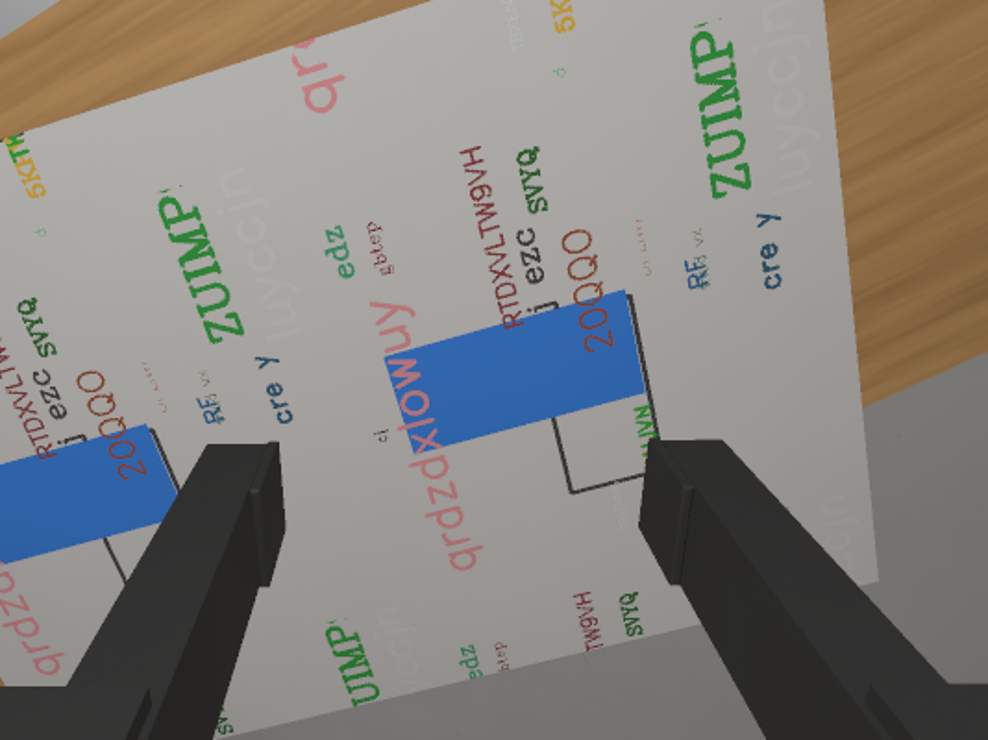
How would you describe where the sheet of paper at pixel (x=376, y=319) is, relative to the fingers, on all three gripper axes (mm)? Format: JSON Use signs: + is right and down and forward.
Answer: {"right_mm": -20, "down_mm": -12, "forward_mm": 74}
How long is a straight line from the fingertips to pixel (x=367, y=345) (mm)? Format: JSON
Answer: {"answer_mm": 77}
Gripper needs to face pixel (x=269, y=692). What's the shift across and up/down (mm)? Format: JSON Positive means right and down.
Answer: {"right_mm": -59, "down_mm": 123}
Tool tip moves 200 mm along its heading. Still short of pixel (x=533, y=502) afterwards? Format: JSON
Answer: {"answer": false}
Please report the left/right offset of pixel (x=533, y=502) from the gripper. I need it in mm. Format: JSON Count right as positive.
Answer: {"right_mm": 29}
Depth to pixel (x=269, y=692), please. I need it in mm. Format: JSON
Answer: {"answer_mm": 251}
